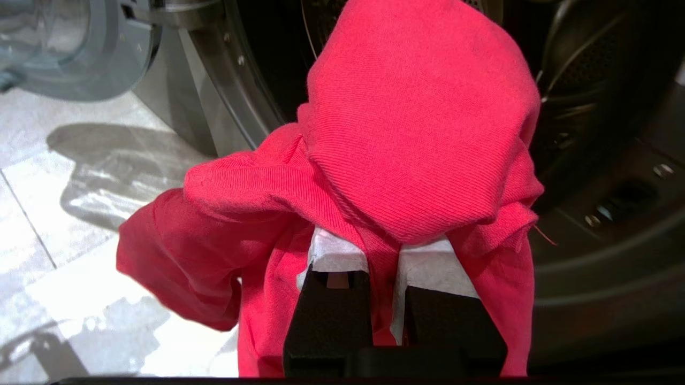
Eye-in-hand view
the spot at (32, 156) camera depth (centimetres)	84
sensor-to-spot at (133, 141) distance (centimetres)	90
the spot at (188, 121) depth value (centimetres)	81
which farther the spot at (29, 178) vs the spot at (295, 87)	spot at (29, 178)
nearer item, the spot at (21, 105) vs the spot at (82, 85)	spot at (82, 85)
